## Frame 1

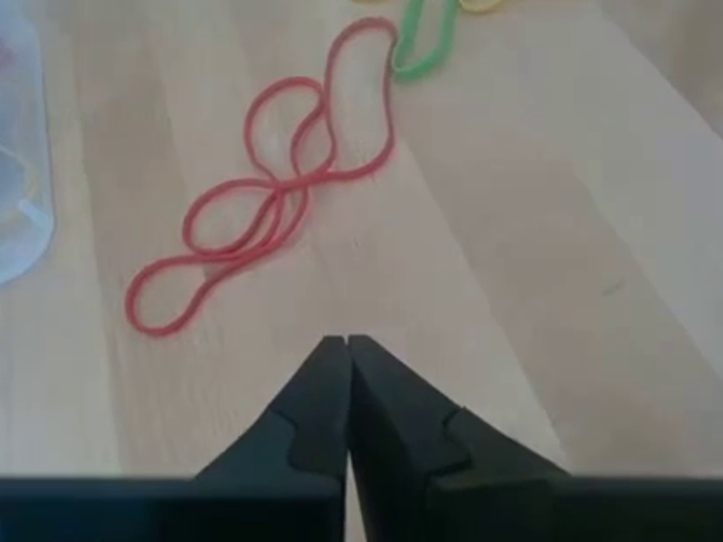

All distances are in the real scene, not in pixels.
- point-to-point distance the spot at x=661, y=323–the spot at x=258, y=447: 15.5 centimeters
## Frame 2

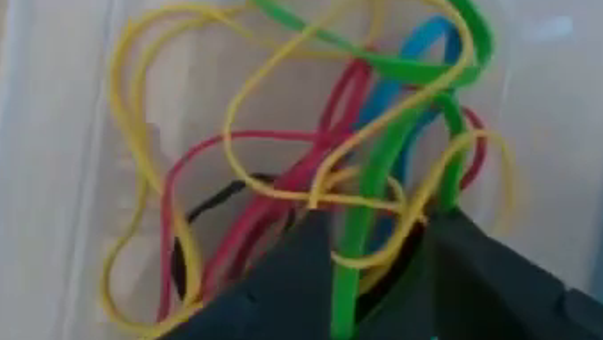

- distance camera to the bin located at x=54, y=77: 15.6 centimeters
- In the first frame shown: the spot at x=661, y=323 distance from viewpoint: 18.0 centimeters
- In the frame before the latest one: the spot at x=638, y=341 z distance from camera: 17.9 centimeters
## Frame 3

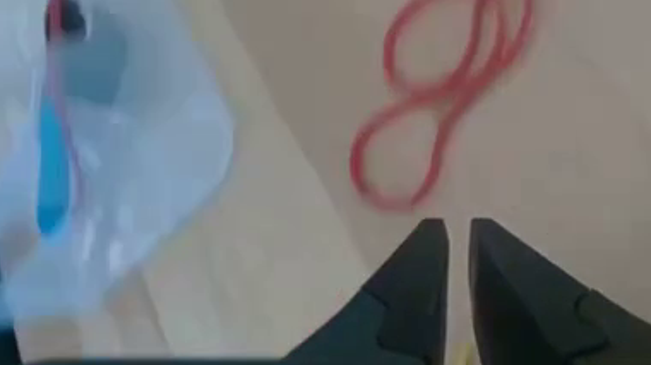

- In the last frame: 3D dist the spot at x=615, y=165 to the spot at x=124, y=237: 20.1 centimeters
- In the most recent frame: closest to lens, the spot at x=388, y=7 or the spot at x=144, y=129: The spot at x=388, y=7
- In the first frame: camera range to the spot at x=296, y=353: 19.8 centimeters
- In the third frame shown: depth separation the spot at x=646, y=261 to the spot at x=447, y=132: 3.8 centimeters
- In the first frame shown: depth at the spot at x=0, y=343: 22.5 centimeters
